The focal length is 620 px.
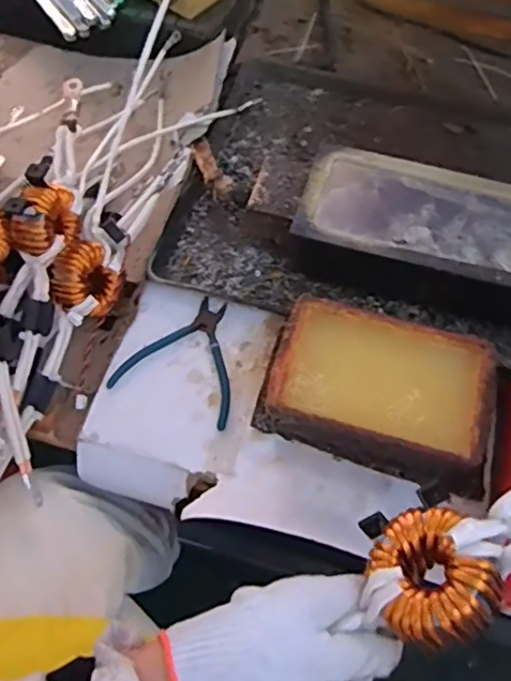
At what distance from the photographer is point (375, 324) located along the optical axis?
618 millimetres

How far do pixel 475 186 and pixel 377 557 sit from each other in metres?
0.458

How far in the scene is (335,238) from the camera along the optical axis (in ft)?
2.091

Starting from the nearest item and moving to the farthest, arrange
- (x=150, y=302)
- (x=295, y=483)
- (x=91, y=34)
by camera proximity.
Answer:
(x=295, y=483)
(x=150, y=302)
(x=91, y=34)

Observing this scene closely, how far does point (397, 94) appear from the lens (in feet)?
2.867

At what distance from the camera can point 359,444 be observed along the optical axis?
574 mm

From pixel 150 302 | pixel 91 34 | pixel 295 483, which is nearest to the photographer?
pixel 295 483

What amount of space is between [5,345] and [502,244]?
503mm

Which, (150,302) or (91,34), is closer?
(150,302)

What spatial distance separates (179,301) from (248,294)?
0.076 m

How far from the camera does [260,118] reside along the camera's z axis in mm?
847

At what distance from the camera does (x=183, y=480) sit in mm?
604

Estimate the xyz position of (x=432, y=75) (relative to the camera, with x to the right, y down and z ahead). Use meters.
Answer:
(0.268, -0.399, 0.908)

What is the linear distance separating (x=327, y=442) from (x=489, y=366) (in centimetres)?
17.0

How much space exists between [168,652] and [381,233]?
1.463 ft

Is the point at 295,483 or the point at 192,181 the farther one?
the point at 192,181

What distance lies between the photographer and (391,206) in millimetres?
665

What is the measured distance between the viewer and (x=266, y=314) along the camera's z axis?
2.241ft

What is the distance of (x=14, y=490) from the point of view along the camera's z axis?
2.004ft

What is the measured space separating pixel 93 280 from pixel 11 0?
553 mm

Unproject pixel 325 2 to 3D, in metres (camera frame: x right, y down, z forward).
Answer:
(0.110, -0.520, 0.937)

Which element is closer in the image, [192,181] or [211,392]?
[211,392]

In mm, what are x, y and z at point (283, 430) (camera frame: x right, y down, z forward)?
(29, 87, 601)
